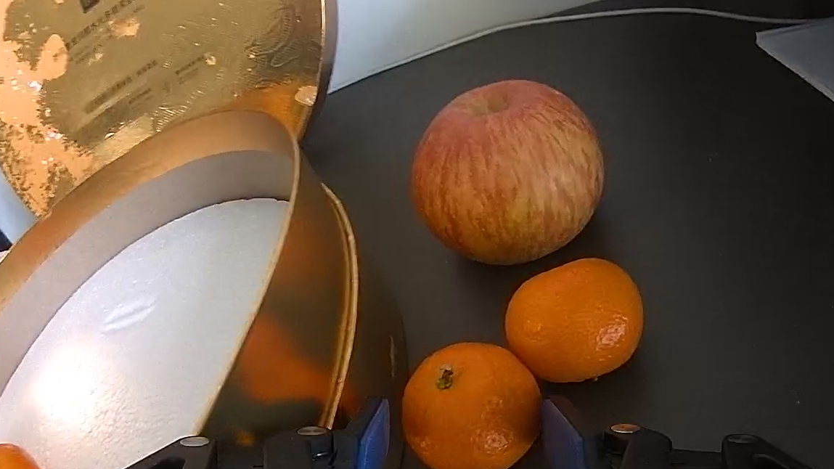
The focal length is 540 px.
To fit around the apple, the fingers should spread 7.7 cm.
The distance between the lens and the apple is 19.4 cm.
